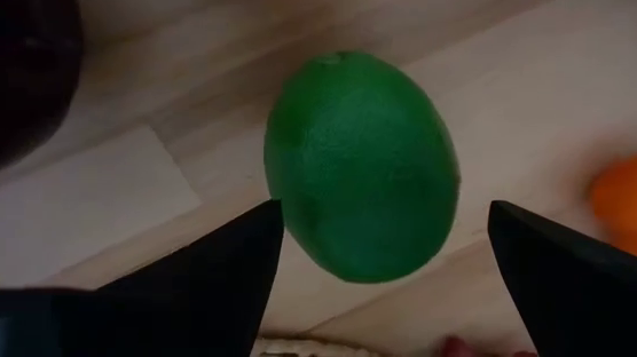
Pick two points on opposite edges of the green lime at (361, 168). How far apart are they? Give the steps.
Real size ≈ 8.0 cm
Edges: (308, 60), (413, 271)
Size in the image = sqrt((413 - 308)^2 + (271 - 60)^2) = 236 px
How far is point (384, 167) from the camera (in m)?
0.110
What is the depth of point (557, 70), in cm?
17.3
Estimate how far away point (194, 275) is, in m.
0.063
